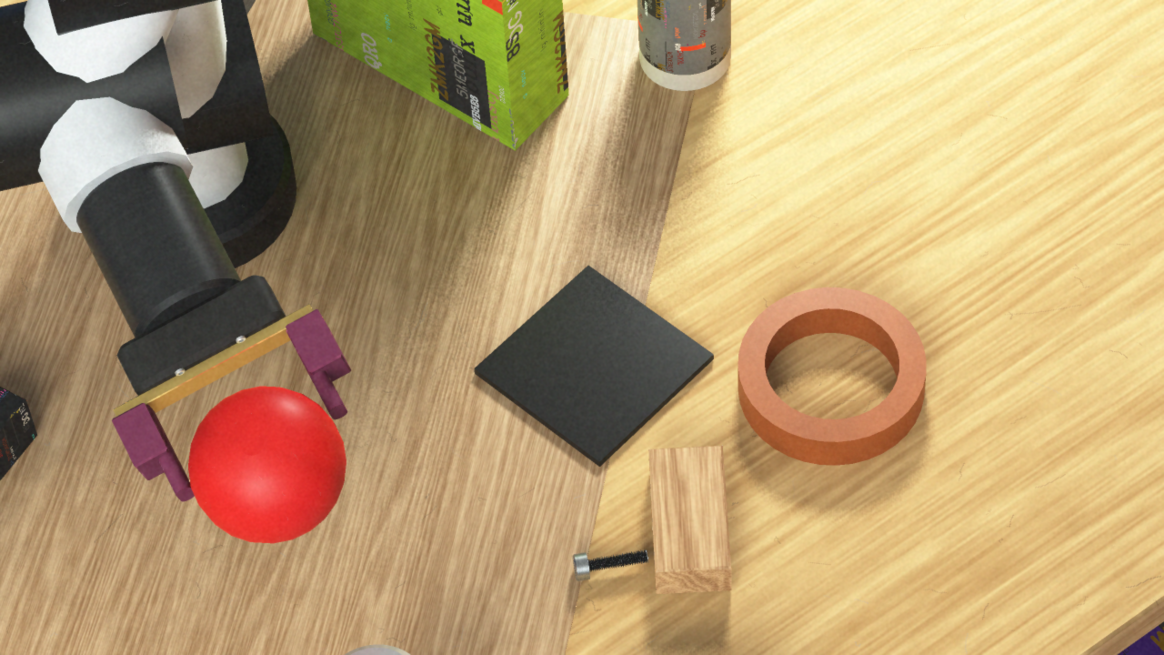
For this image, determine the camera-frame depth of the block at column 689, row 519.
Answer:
~5.8 ft.
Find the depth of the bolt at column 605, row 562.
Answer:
~5.8 ft.
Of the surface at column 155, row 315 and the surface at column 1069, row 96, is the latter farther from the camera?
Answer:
Yes.
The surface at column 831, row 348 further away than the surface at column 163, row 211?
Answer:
Yes.
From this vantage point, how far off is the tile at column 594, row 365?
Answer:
~6.1 ft.
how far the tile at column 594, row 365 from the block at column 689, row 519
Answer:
~0.4 ft.
